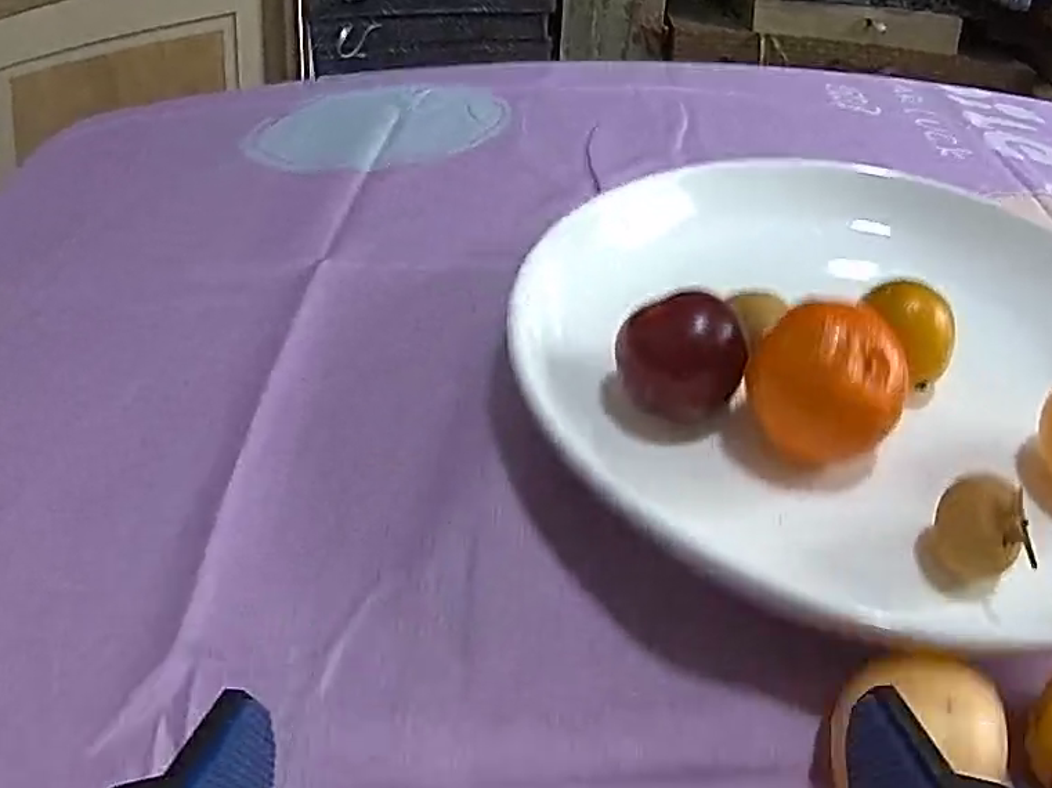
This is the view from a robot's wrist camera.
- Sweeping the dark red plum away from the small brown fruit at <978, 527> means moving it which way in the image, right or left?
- left
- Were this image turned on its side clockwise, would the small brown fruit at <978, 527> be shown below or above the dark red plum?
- below
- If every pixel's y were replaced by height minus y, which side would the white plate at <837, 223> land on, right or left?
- right
